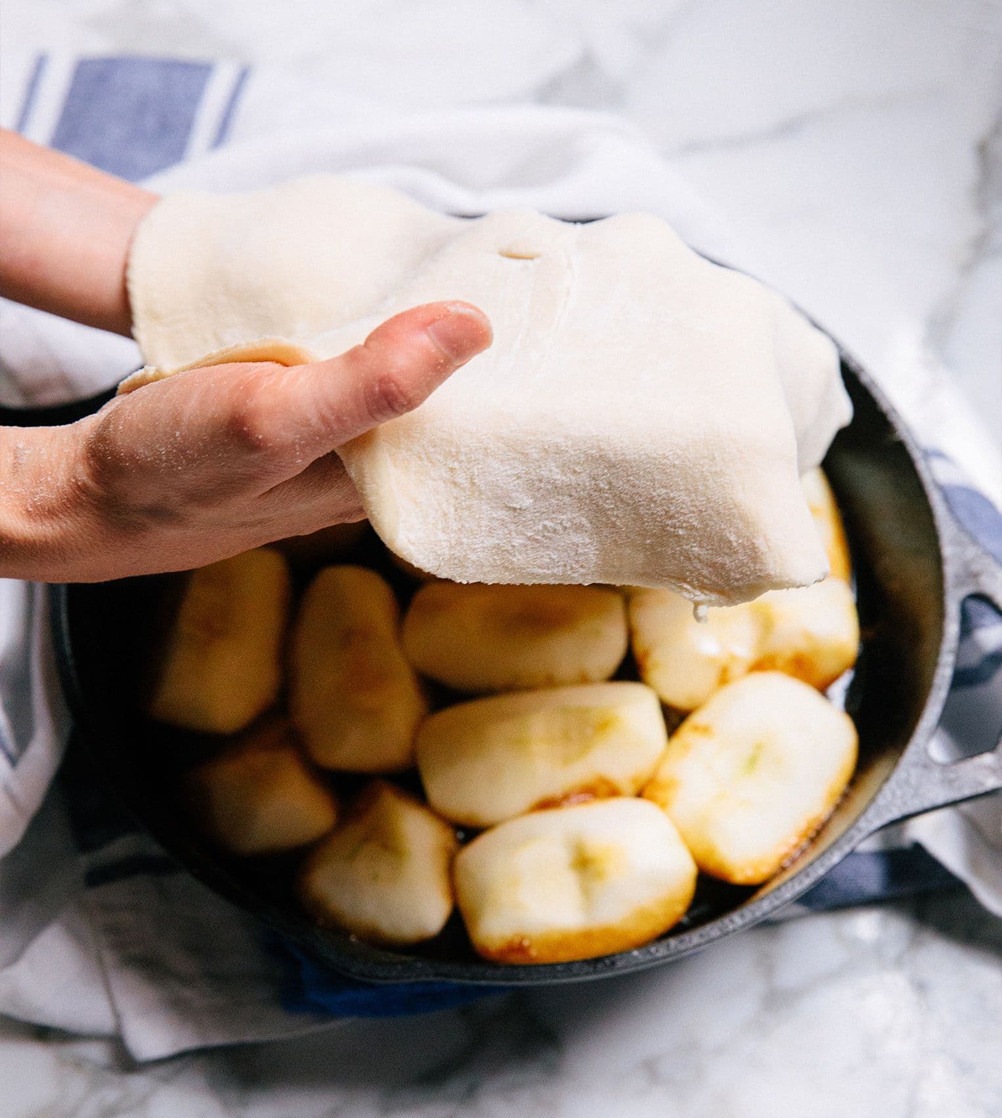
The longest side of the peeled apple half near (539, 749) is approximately 3.1 inches.
